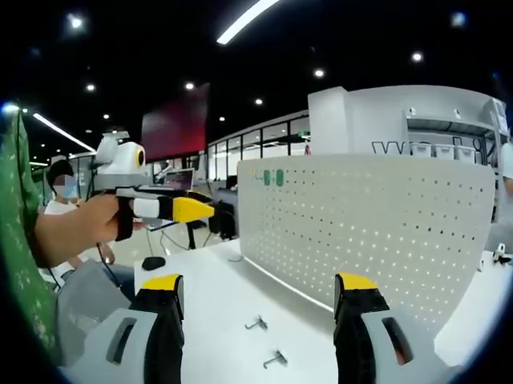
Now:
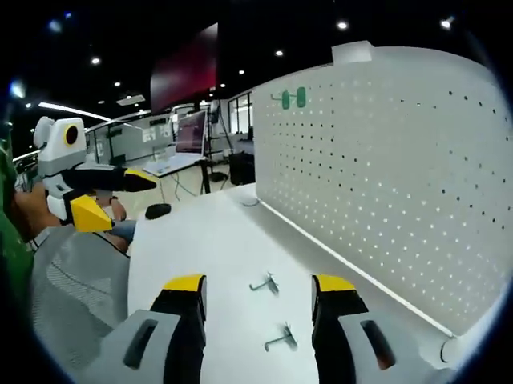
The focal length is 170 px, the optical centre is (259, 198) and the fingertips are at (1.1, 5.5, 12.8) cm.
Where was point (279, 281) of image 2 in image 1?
[268, 321]
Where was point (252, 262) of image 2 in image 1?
[242, 307]
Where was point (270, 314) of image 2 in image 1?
[262, 343]
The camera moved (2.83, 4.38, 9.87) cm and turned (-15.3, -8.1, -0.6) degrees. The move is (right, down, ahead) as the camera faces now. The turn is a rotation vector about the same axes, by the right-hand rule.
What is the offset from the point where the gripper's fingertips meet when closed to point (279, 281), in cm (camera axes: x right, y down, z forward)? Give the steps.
In image 1: (268, 321)
Lens distortion: too large to triangulate
Estimated depth ≈ 27.5 cm
Right of the camera ≈ 3.7 cm
Down from the camera ≈ 14.9 cm
From the fingertips = (right, down, depth) - fingertips = (3.7, 14.9, 27.5) - (1.1, 5.5, 12.8) = (2.6, 9.4, 14.7) cm
Between the fingers? no
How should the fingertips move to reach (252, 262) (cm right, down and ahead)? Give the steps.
In image 1: (242, 307)
Lens distortion: too large to triangulate
Estimated depth ≈ 32.4 cm
Right of the camera ≈ -1.3 cm
Down from the camera ≈ 12.8 cm
From the fingertips = (right, down, depth) - fingertips = (-1.3, 12.8, 32.4) - (1.1, 5.5, 12.8) = (-2.4, 7.3, 19.6) cm
Between the fingers? no
